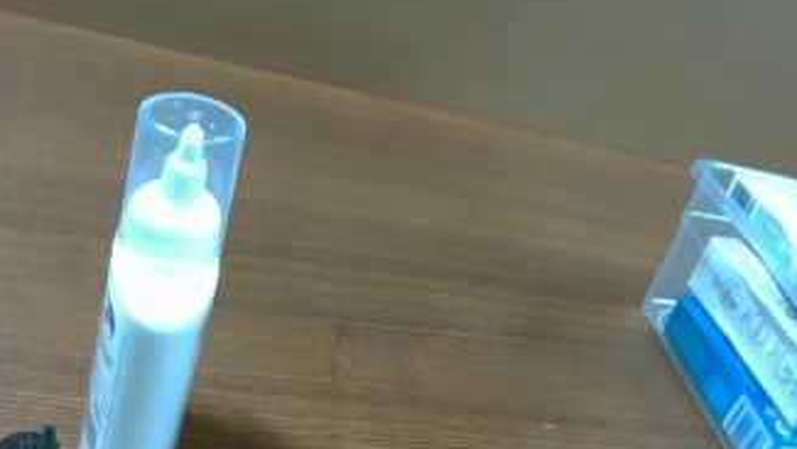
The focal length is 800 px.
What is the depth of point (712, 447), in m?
0.40
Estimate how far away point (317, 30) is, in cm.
59.2
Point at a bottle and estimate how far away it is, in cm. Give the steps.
Location: (163, 278)
Endpoints: (105, 298), (207, 317)
Apparent size = √((207 - 105)² + (317 - 298)²) = 104 px
Actual size ≈ 2.8 cm
Distance = focal length × actual size / apparent size = 800 × 2.8 / 104 = 21.5 cm
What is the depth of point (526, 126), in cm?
66.8
